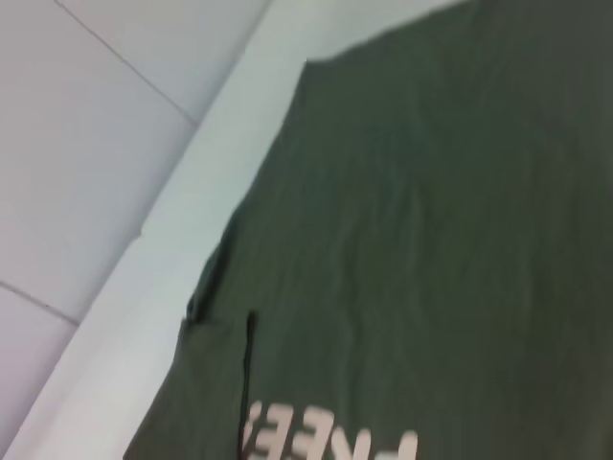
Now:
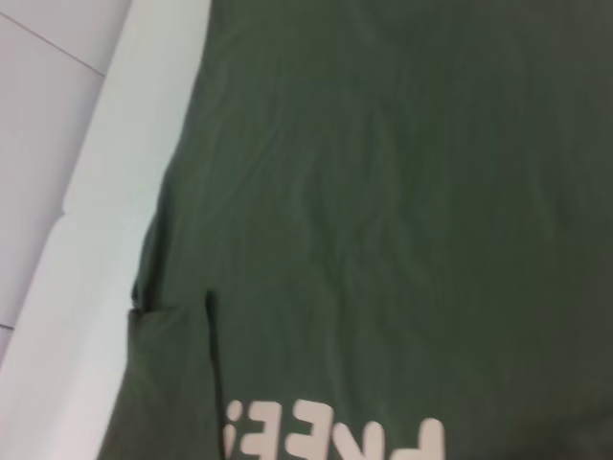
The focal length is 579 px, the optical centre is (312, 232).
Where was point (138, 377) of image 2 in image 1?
[181, 374]
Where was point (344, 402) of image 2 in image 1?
[346, 411]
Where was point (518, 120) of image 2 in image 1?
[520, 206]
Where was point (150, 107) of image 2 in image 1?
[231, 156]
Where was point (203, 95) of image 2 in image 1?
[277, 152]
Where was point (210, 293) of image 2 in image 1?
[252, 314]
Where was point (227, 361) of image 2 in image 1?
[257, 370]
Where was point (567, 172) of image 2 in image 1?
[549, 251]
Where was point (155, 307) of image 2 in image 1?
[205, 320]
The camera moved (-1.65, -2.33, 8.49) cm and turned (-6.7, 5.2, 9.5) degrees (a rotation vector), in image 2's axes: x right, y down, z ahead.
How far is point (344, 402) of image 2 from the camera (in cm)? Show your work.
Same point in image 1: (346, 411)
Lens distortion: small
Corrected for the turn = (346, 411) rotated by (6.7, -5.2, -9.5) degrees = (316, 335)
Shift in y = 335 - 402 = -67 px
Pixels from centre = 335 - 232 = 103 px
Depth = (focal length * move down - pixels from centre * move ahead) / shift = (579 * (-2.33) - 103 * 8.49) / (-67) = (-1349.07 - 874.47) / (-67) = -2223.54 / (-67) = 33.2 cm
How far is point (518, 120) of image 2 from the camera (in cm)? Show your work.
Same point in image 1: (520, 206)
Lens distortion: small
Corrected for the turn = (520, 206) rotated by (6.7, -5.2, -9.5) degrees = (453, 110)
Shift in x = 453 - 518 = -65 px
Pixels from centre = 453 - 312 = 141 px
Depth = (focal length * move right - pixels from centre * move ahead) / shift = (579 * (-1.65) - 141 * 8.49) / (-65) = (-955.35 - 1197.09) / (-65) = -2152.44 / (-65) = 33.1 cm
